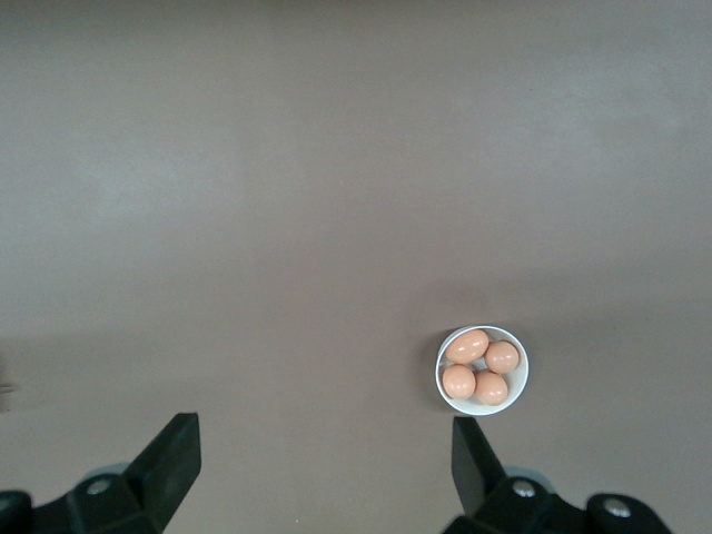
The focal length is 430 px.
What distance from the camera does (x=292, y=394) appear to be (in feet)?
1.932

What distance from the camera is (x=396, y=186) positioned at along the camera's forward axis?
1.815 feet

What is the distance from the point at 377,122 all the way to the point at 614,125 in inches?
11.97

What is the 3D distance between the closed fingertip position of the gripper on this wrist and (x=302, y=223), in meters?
0.416

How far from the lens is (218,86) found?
0.533 metres

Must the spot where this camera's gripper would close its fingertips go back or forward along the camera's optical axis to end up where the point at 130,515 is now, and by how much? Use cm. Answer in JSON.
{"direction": "back", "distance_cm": 7.1}

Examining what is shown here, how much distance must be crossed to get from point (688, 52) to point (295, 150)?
1.669 ft

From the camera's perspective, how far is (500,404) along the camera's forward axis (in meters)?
0.545

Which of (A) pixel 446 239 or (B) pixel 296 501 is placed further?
(B) pixel 296 501

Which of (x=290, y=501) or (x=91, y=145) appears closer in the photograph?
(x=91, y=145)

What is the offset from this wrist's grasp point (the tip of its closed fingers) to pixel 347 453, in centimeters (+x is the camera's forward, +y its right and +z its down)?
(43.8, -0.5, 19.9)

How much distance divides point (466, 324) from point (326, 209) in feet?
0.790

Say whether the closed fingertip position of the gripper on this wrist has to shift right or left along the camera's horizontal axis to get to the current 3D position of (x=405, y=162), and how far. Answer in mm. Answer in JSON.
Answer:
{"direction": "right", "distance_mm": 71}

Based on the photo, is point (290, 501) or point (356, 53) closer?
point (356, 53)

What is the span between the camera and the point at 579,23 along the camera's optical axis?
0.530 metres

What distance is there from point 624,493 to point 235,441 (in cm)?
56.0

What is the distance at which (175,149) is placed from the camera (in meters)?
0.543

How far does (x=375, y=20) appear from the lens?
526mm

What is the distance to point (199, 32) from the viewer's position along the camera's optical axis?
524mm

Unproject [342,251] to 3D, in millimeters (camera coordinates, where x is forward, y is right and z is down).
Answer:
(564, -22, -22)

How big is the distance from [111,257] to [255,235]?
0.628 feet

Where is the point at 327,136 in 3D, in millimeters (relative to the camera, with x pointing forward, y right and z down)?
(543, -39, -167)

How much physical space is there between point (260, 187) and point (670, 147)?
1.742ft

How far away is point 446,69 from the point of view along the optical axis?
1.754 ft

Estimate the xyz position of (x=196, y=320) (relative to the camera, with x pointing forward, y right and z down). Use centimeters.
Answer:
(57.3, -21.7, 7.0)
